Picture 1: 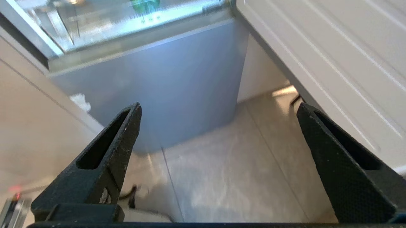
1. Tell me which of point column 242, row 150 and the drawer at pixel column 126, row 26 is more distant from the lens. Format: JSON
{"result": "point column 242, row 150"}
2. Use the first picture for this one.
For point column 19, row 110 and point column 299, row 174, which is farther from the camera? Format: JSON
{"result": "point column 299, row 174"}
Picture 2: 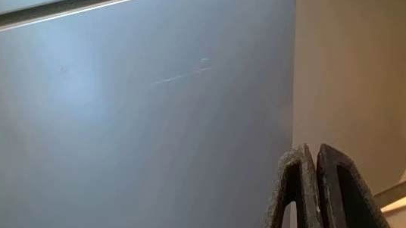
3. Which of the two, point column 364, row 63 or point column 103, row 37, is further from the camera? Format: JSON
{"result": "point column 364, row 63"}
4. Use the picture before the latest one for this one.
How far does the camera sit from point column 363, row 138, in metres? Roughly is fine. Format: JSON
{"result_m": 0.35}
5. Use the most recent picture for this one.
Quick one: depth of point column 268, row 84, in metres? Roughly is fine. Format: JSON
{"result_m": 0.78}
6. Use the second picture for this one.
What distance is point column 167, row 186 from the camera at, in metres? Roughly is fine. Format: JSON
{"result_m": 0.80}
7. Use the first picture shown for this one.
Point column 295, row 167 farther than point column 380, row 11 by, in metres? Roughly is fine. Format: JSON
{"result_m": 0.95}
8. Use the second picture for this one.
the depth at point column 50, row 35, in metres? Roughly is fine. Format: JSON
{"result_m": 0.60}
